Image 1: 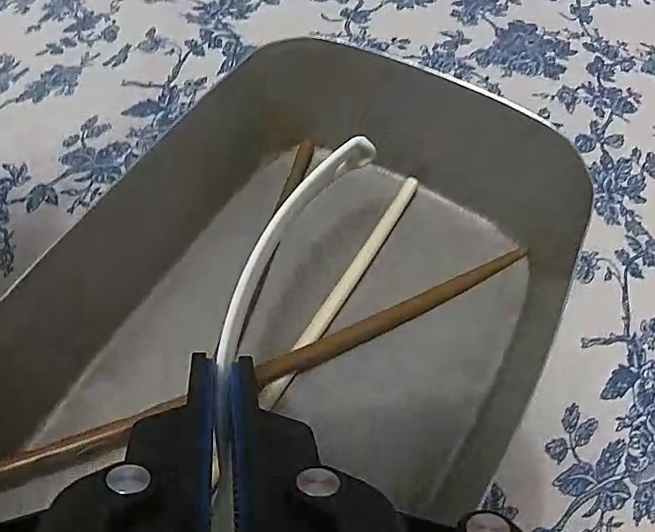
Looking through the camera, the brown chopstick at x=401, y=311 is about 18.2 centimeters away.
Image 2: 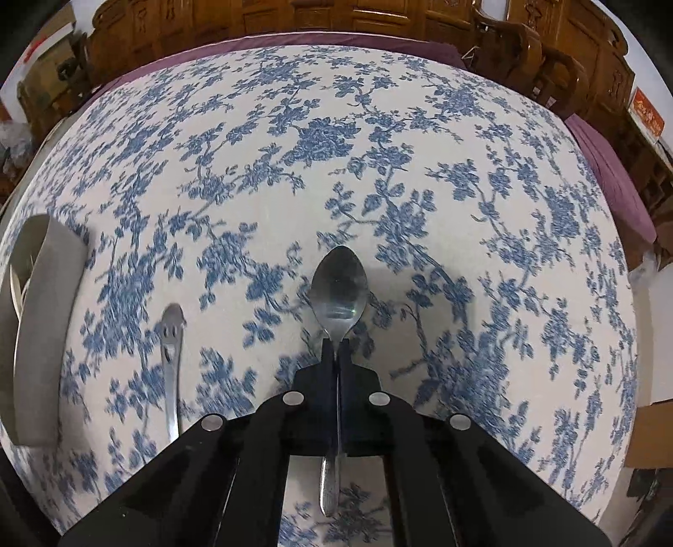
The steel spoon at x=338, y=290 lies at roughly 12.8 centimeters from the camera.
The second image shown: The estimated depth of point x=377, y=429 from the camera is 6.8 centimeters.
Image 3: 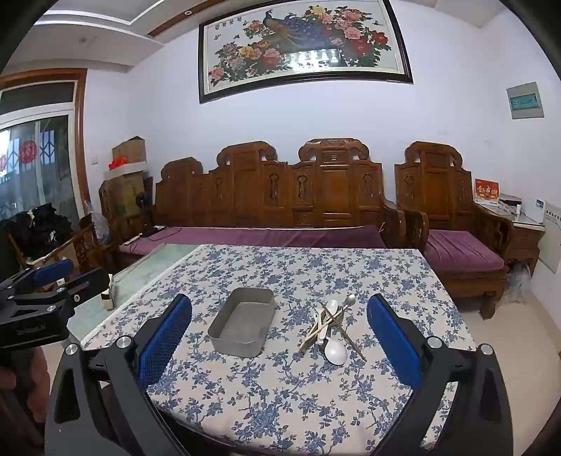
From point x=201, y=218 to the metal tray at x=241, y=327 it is 150.4 centimeters.
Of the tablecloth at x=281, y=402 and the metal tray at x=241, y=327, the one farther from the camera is the metal tray.
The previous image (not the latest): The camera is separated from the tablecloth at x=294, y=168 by 17.3 centimeters.
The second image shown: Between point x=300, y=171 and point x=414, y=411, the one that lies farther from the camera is point x=300, y=171.
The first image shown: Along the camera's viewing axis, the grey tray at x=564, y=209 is 16.5 centimeters out.
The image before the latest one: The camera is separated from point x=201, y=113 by 21.1 centimeters.
